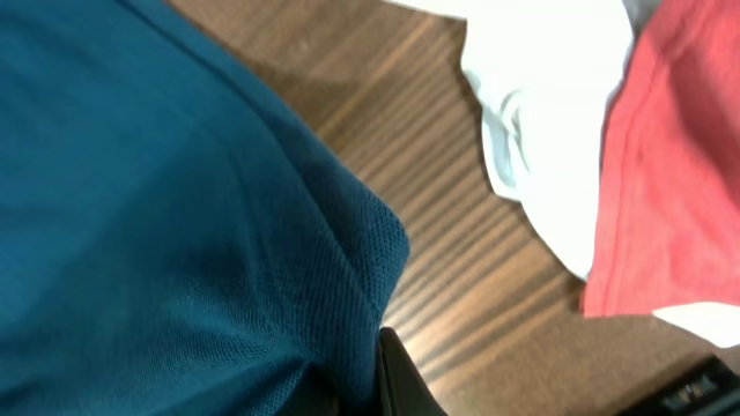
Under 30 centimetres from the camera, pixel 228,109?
yep

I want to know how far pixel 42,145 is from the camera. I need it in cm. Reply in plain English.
Relative to the camera, pixel 42,145 sits at a depth of 17 centimetres.

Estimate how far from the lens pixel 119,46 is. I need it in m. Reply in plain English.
The depth of pixel 119,46 is 0.15 metres.

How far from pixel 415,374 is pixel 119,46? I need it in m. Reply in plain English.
Going straight from pixel 119,46 to pixel 415,374 covers 0.17 metres.

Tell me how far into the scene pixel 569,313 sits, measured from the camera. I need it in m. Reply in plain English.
In this image, the depth of pixel 569,313 is roughly 0.19 metres.

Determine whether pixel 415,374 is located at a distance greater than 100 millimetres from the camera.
nope

